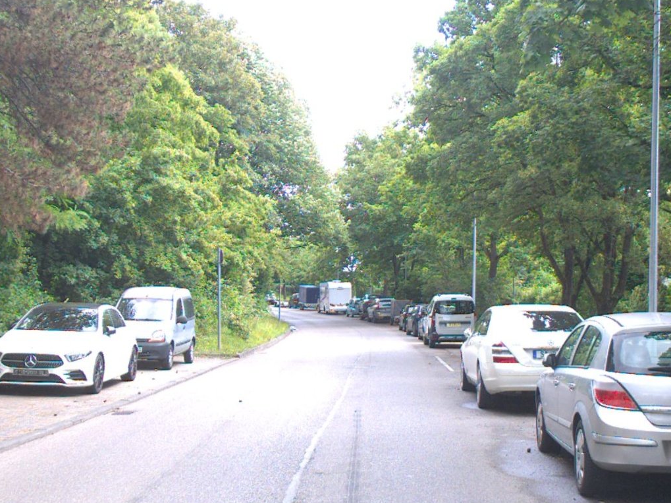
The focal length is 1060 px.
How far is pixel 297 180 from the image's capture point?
65.9 metres

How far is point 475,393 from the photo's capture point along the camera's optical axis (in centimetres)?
1823

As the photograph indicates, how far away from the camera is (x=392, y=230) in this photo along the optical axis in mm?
72981

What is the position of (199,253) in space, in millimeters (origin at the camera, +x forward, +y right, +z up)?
(32263, -4131, -52)

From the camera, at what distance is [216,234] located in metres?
33.0

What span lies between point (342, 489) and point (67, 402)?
8.22 metres

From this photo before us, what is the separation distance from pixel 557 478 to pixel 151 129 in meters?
24.8

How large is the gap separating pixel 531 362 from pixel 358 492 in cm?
691

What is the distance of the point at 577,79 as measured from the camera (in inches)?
975

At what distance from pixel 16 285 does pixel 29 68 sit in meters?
10.1

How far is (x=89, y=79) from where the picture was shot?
17.5 meters

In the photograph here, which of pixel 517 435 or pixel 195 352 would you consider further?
pixel 195 352

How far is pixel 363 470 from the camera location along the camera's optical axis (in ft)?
32.0

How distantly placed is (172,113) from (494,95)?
998cm

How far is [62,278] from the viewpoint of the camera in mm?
29206

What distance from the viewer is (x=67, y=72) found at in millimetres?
17413

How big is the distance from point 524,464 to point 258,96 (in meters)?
52.0

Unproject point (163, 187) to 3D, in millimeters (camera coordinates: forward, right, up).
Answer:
(30868, -4959, 1769)

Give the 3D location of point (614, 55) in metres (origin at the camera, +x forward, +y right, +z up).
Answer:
(20.58, 5.36, 3.59)

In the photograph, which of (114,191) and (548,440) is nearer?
(548,440)

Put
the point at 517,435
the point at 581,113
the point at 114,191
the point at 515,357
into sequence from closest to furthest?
the point at 517,435
the point at 515,357
the point at 581,113
the point at 114,191

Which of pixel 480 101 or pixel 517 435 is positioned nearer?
pixel 517 435

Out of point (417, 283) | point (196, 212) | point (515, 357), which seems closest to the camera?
point (515, 357)
